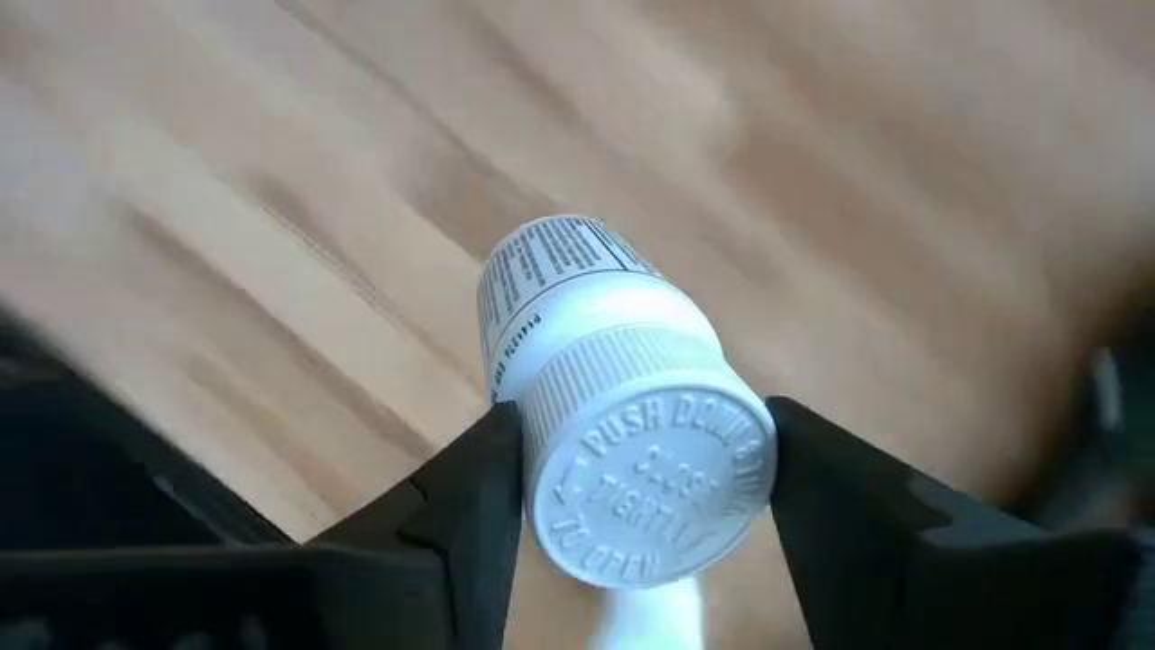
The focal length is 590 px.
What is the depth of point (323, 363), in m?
0.294
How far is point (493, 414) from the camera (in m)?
0.098
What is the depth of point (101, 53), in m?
0.283
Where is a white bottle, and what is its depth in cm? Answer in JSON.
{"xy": [652, 450], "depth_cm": 8.9}
